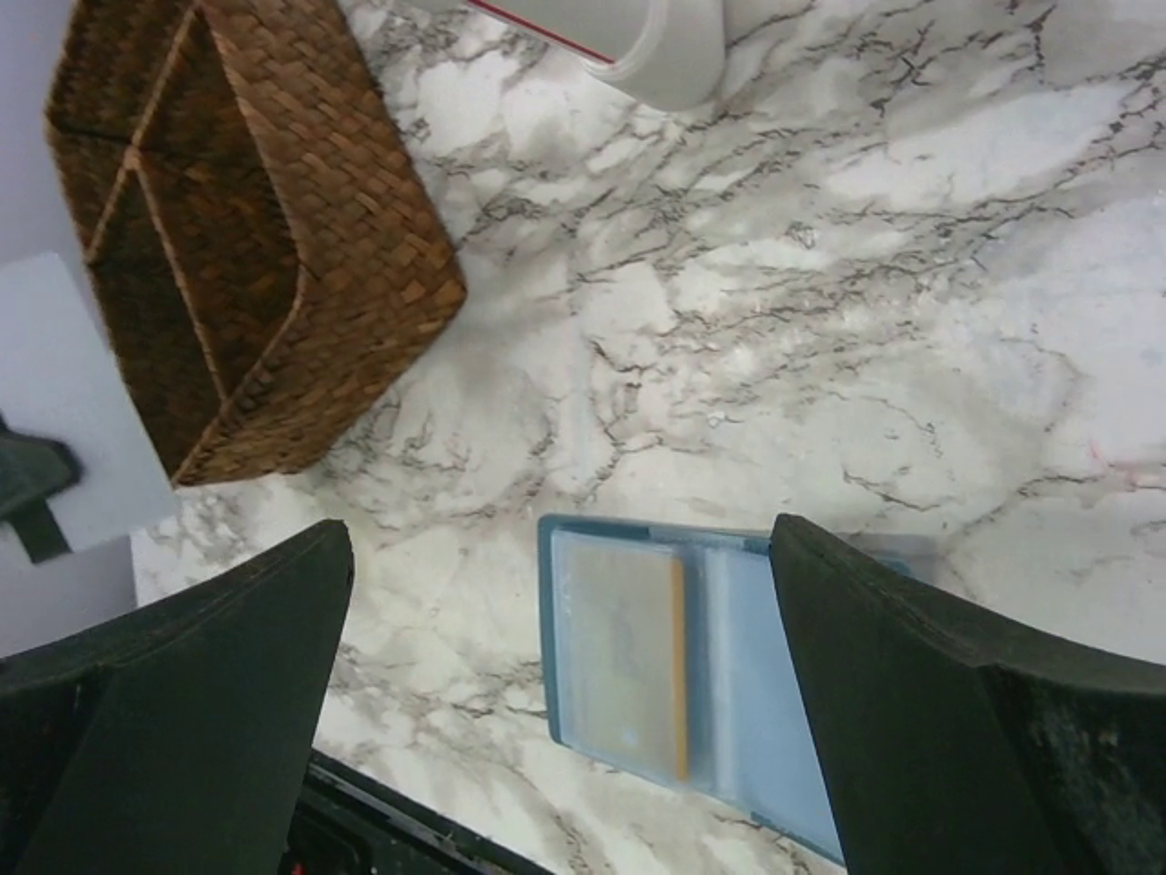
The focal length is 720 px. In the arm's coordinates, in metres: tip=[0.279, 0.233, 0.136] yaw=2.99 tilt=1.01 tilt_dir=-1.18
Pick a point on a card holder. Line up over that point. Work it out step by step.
Card holder: at (729, 658)
Going straight down, the gripper lands at: (795, 480)
Error right in the picture: about -0.021 m
Error up in the picture: about -0.064 m
Picture right, in the arm's axes = (cos(yaw), sin(yaw)) = (cos(2.99), sin(2.99)) = (-0.989, 0.151)
Picture up, in the arm's axes = (-sin(yaw), cos(yaw)) = (-0.151, -0.989)
Move = error right * picture right + error up * picture up = -0.021 * (-0.989, 0.151) + (-0.064) * (-0.151, -0.989) = (0.030, 0.060) m
New position = tip + move = (0.279, 0.233) + (0.030, 0.060) = (0.309, 0.293) m
Distance to move = sqrt(0.030^2 + 0.060^2) = 0.067 m
Lined up before moving (within 0.02 m)? 0.067 >= 0.02, so no
